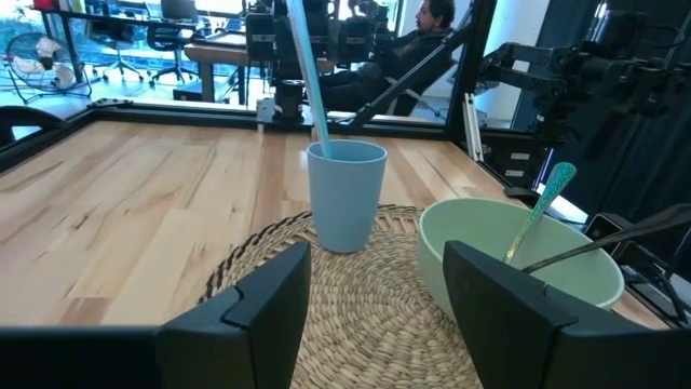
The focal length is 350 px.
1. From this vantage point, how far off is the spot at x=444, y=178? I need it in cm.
58.8 cm
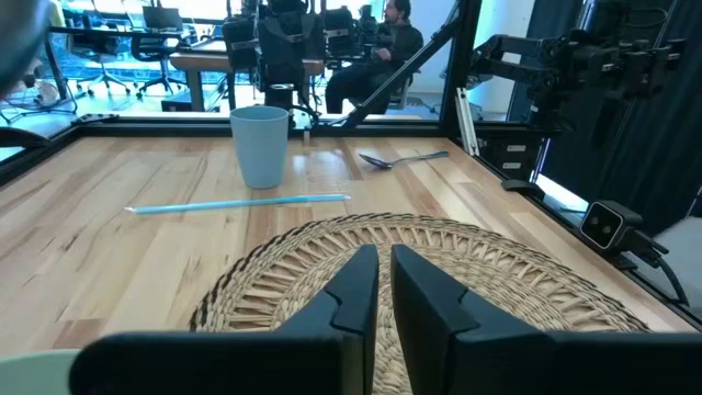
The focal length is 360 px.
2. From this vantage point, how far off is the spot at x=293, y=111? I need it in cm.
73.0 cm
